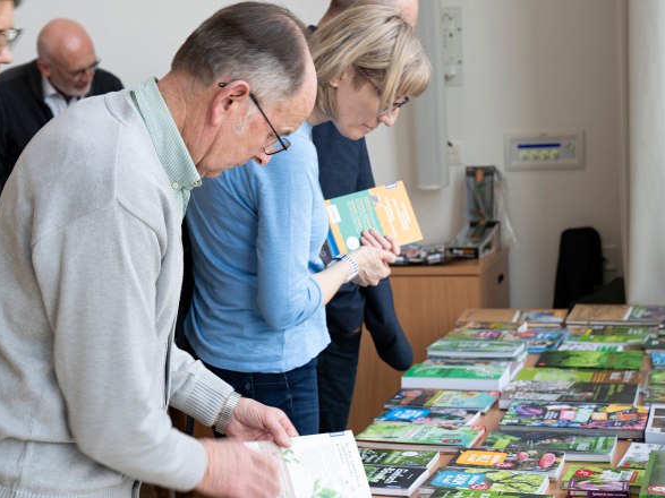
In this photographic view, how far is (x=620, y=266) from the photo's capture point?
4400 mm

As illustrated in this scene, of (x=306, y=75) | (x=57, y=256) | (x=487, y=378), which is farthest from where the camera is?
(x=487, y=378)

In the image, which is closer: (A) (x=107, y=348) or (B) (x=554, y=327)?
(A) (x=107, y=348)

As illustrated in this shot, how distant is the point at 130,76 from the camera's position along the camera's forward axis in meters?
4.98

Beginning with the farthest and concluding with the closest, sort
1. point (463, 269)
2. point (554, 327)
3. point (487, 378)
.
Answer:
point (463, 269) > point (554, 327) > point (487, 378)

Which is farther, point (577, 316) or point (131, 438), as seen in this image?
point (577, 316)

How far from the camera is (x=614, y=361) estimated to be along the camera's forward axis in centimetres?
260

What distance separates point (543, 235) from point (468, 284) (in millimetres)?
664

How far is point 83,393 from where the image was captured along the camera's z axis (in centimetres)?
118

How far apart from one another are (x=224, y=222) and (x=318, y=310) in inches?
13.3

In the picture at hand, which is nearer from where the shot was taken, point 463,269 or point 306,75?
point 306,75

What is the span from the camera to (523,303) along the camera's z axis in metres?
4.59

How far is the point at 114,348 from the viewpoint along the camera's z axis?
1165mm

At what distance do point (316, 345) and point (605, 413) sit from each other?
25.2 inches

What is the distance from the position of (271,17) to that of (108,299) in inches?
17.9

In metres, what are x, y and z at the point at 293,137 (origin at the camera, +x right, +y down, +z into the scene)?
(-0.07, -0.21, 1.89)

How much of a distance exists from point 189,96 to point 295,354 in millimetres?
864

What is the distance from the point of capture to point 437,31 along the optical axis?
14.4 ft

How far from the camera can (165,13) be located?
16.1 feet

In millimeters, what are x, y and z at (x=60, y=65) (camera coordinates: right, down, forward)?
(-1244, -842, 4565)

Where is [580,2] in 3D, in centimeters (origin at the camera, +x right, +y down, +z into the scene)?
(108, -107, 430)

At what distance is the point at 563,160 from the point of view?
174 inches

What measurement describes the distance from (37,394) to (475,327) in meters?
2.05
